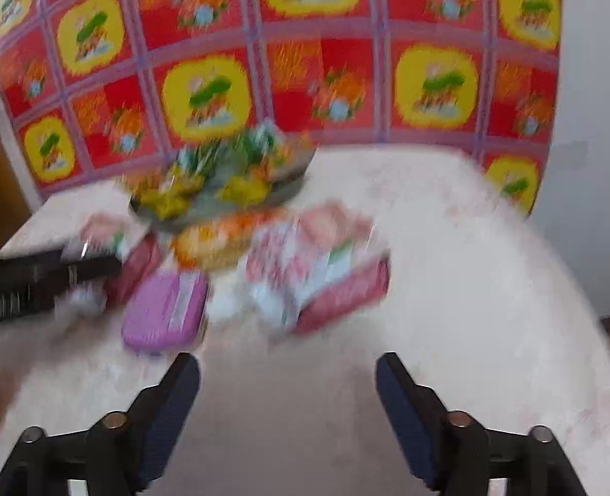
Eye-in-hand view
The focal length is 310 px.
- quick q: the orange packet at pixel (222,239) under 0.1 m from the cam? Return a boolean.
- false
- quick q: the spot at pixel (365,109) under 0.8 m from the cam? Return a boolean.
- true
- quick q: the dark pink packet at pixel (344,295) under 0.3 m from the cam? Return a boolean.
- true
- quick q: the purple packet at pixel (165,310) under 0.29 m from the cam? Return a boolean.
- true
